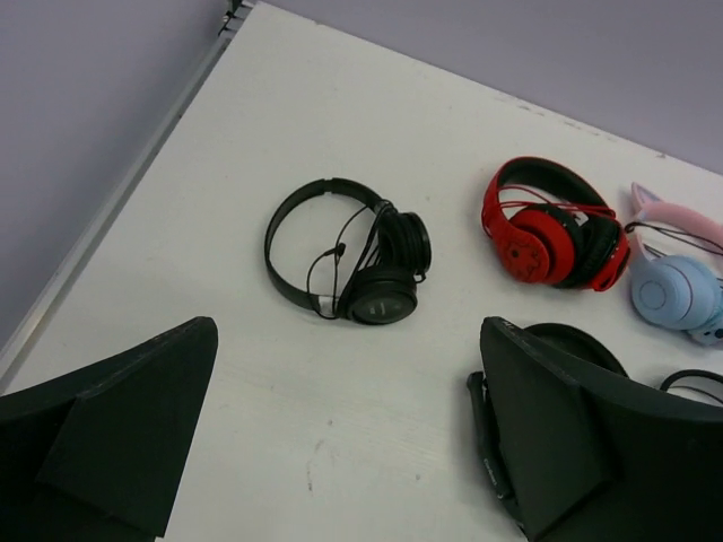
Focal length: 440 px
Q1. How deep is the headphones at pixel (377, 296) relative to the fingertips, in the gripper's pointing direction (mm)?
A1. 160 mm

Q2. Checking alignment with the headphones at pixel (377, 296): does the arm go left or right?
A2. right

